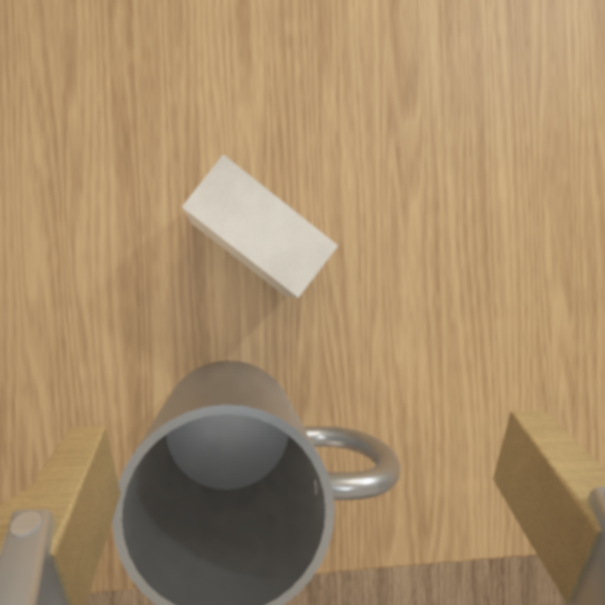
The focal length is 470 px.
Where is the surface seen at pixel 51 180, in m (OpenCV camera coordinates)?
(-0.131, -0.064, 0.239)

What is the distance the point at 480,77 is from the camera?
0.27 meters

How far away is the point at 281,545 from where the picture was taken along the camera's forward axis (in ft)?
0.60

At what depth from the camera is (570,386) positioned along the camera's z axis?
0.933ft

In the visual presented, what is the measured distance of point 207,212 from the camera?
20.5cm

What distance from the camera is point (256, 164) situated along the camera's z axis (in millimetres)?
255

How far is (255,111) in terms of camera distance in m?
0.25

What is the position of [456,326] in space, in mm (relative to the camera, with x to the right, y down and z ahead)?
(85, 14, 274)

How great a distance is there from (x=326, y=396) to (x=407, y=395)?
0.151 ft

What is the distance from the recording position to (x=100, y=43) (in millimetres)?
242

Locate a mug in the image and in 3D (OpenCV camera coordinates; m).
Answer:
(235,496), at (-0.035, 0.100, 0.243)

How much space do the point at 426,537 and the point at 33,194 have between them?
28.4cm

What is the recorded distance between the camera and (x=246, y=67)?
0.831 ft

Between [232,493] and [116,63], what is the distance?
23.4cm

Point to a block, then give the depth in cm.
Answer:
(258, 228), 20.9 cm
